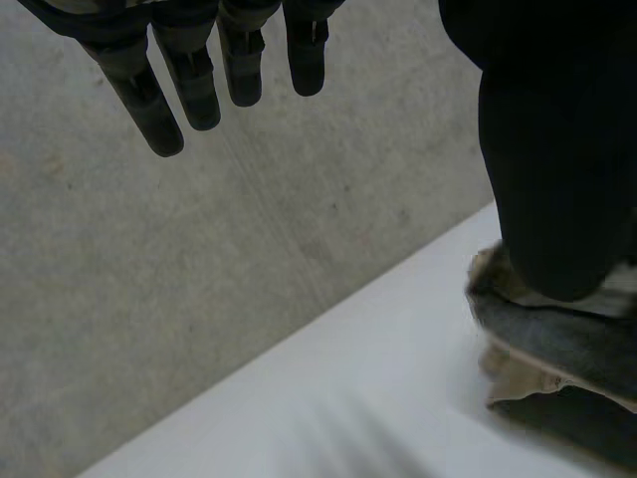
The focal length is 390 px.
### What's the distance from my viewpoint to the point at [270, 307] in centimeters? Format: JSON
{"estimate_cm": 65.8}

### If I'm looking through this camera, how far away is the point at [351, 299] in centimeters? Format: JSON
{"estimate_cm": 66.8}

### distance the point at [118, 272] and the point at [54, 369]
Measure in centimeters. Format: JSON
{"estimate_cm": 16.7}

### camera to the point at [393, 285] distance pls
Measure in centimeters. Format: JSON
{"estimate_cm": 64.2}

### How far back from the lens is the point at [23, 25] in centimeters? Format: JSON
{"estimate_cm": 54.0}

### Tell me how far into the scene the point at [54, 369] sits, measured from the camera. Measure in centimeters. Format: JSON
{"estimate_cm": 56.7}

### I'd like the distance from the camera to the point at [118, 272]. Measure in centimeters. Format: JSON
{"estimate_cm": 58.8}

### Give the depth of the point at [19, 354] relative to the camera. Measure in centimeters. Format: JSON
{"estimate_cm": 55.3}

